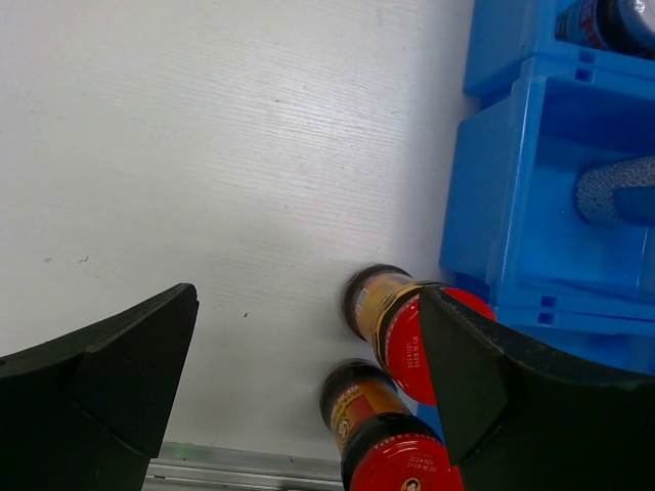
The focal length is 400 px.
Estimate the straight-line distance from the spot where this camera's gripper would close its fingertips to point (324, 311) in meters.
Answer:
0.197

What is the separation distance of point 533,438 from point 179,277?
296 millimetres

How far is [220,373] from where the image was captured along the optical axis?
0.334 metres

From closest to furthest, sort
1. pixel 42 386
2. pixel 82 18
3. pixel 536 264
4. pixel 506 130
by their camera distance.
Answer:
pixel 42 386, pixel 506 130, pixel 82 18, pixel 536 264

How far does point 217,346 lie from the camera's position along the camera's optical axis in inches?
13.06

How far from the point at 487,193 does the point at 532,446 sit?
0.238 meters

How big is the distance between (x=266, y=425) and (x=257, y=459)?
1.34 inches

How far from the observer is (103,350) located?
8.9 cm

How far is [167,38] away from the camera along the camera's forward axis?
0.308 metres

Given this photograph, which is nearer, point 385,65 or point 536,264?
point 385,65

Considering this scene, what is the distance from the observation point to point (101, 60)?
30.3 cm

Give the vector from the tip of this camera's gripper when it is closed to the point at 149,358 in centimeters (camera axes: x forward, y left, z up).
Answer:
(-3.8, 4.2, -1.4)

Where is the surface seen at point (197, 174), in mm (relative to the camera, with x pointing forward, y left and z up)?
(319, 98, 60)

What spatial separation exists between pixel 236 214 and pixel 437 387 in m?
0.237

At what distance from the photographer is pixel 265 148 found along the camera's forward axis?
32.5 centimetres

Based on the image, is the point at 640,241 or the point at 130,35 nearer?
the point at 130,35

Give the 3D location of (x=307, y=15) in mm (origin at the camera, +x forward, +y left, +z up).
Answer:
(322, 10, 189)

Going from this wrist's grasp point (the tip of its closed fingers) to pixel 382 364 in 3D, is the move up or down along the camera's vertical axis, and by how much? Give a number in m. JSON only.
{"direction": "down", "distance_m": 0.050}

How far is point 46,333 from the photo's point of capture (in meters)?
0.312

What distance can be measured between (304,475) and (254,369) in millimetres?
109

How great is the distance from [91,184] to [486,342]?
1.030 ft

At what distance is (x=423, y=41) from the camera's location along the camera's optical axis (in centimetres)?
33.8

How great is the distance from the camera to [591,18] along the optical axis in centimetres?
29.0

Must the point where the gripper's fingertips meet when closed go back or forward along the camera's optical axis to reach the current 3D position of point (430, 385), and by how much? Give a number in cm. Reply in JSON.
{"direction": "forward", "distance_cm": 6.6}

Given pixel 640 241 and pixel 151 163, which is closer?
pixel 151 163

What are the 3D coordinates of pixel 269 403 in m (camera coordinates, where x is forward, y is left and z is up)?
(0.342, 0.043, -0.132)

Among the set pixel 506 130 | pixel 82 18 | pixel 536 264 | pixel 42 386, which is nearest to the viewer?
pixel 42 386
